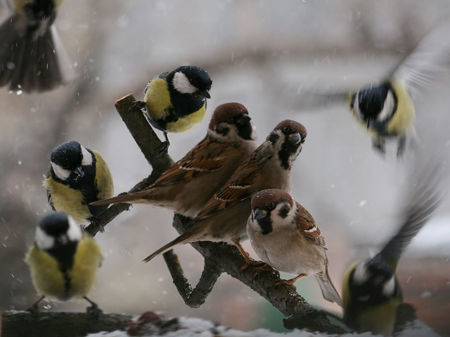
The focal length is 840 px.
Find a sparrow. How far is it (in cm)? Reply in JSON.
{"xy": [201, 165], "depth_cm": 59.8}
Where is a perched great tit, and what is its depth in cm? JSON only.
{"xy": [63, 260], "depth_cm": 57.5}
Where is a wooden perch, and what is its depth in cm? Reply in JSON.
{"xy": [208, 250], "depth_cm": 63.1}
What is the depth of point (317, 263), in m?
0.570
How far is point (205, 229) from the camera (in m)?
0.574
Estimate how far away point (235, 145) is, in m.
0.595
